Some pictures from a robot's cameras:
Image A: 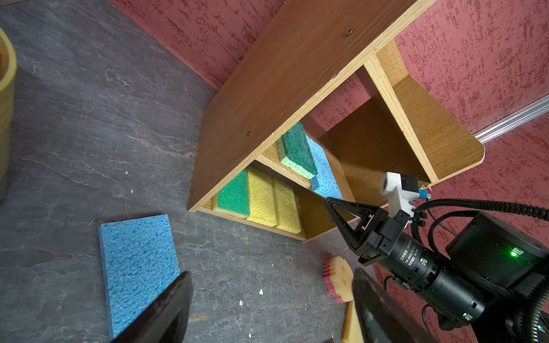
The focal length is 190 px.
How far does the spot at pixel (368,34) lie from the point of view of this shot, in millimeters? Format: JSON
{"answer_mm": 167}

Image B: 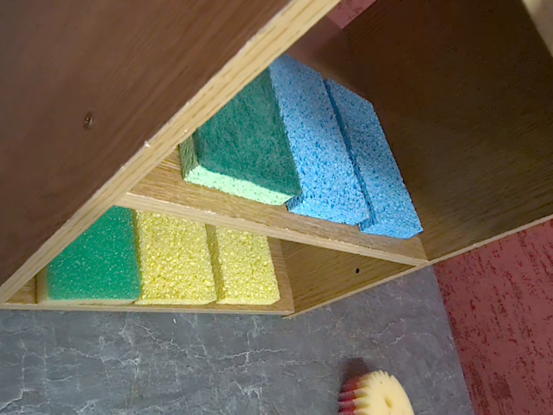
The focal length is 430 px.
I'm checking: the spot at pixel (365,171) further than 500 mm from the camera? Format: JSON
{"answer": false}

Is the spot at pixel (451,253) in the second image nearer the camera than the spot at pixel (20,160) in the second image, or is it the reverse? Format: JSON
{"answer": "spot at pixel (20,160) in the second image"}

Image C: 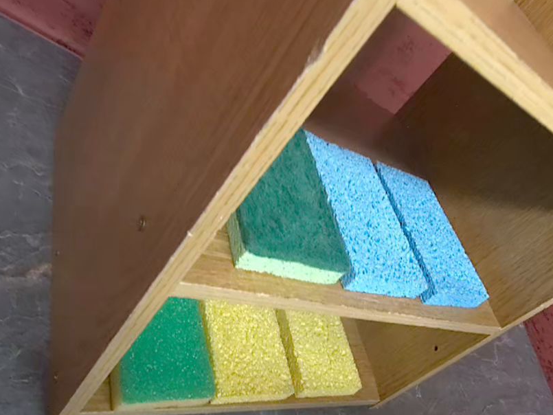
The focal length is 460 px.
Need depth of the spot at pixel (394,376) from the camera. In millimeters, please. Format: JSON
{"answer_mm": 459}

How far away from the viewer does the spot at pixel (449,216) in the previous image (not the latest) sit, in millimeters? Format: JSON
{"answer_mm": 394}

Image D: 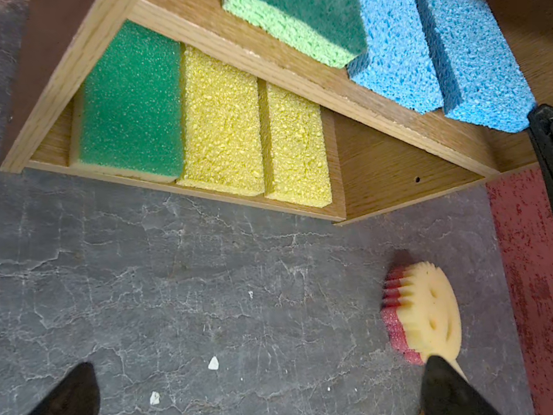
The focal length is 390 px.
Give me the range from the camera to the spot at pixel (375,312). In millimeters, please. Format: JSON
{"answer_mm": 455}

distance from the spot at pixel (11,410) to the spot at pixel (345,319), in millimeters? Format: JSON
{"answer_mm": 289}

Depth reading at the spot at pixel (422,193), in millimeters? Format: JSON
{"answer_mm": 375}

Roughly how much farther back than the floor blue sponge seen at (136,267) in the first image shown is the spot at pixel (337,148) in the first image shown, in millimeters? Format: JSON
{"answer_mm": 301}

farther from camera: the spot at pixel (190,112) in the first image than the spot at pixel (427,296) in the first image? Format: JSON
{"answer": true}

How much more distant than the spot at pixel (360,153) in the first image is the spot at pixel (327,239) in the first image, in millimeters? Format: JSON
{"answer_mm": 144}

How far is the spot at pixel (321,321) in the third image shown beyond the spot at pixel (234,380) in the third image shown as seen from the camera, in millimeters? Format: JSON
{"answer_mm": 103}

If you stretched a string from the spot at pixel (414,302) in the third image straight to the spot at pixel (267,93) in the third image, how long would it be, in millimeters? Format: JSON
{"answer_mm": 218}

